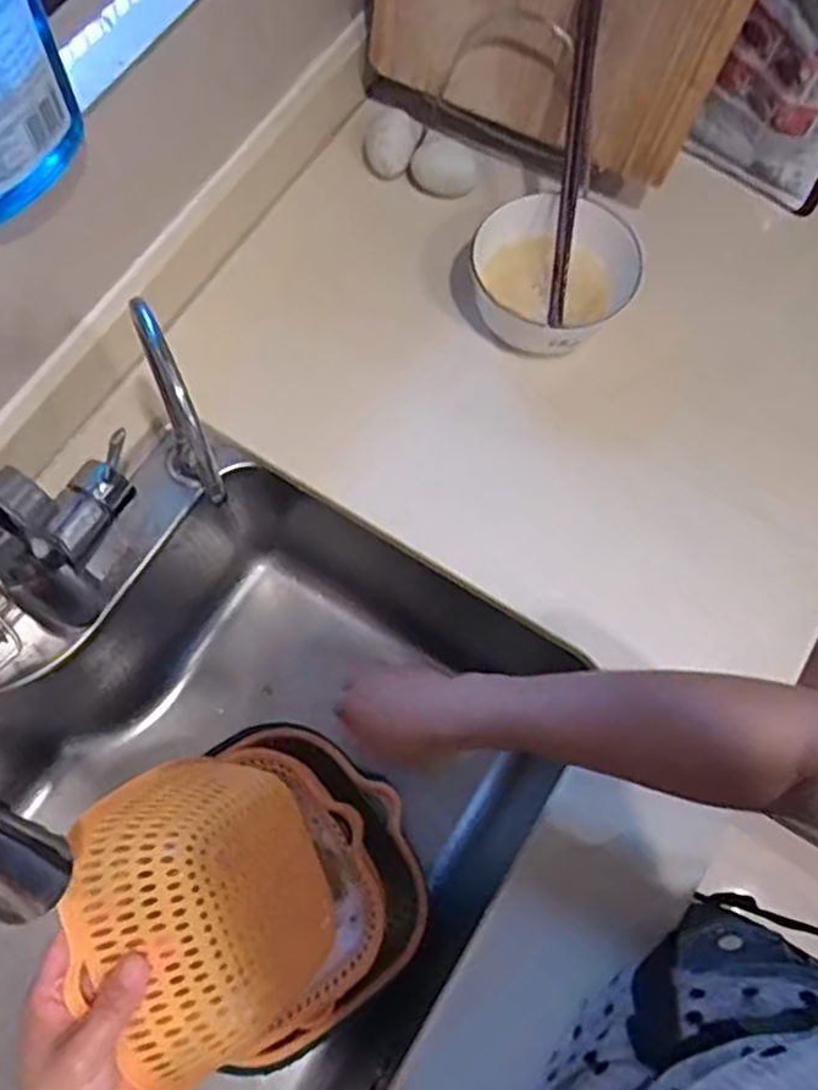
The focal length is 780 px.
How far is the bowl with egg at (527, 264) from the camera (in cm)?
63.1
